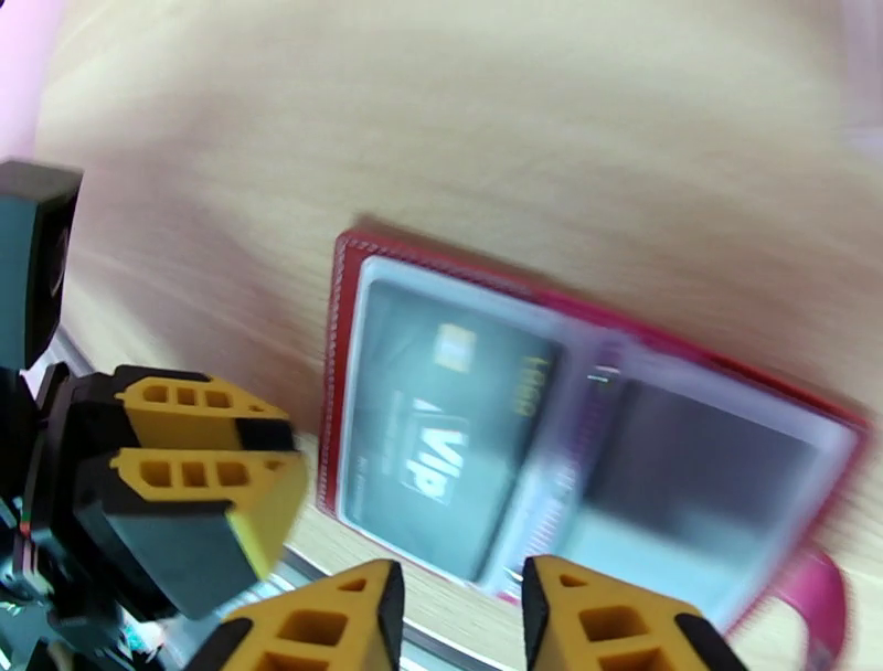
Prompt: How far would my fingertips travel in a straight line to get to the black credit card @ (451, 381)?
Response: 50mm

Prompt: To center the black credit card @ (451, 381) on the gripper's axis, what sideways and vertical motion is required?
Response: 4mm to the left; 22mm up

